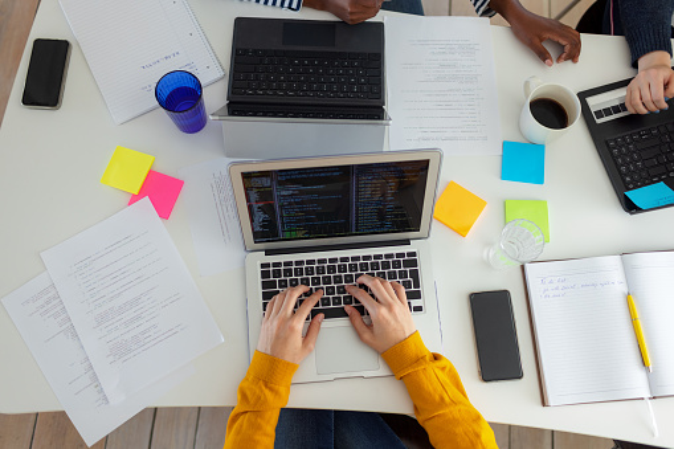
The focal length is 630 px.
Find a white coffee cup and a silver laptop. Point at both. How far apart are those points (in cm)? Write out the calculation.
White coffee cup: pixel (547, 110), depth ~ 111.2 cm
Silver laptop: pixel (338, 243), depth ~ 105.7 cm
Difference across the image ~ 43.8 cm
Depth difference = 111.2 - 105.7 = 5.5 cm
Straight-line distance = sqrt(difference across the image**2 + depth difference**2) = sqrt(43.8**2 + 5.5**2) = 44.1 cm
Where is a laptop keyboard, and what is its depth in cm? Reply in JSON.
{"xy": [339, 278], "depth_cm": 104.2}
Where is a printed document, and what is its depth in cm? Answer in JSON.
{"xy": [131, 301], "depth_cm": 103.5}
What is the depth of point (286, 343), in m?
0.983
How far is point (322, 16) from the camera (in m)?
1.165
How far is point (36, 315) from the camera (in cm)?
102.5
